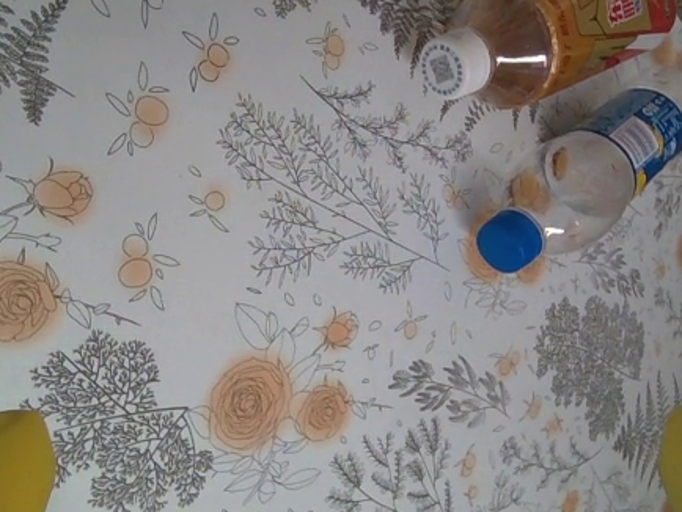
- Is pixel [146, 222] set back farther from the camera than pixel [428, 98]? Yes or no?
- no
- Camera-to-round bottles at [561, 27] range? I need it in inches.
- 11 inches
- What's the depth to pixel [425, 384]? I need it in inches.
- 13 inches
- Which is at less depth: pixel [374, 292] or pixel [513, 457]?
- pixel [374, 292]
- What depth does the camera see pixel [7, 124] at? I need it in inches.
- 8 inches
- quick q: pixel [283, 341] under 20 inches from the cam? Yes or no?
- yes
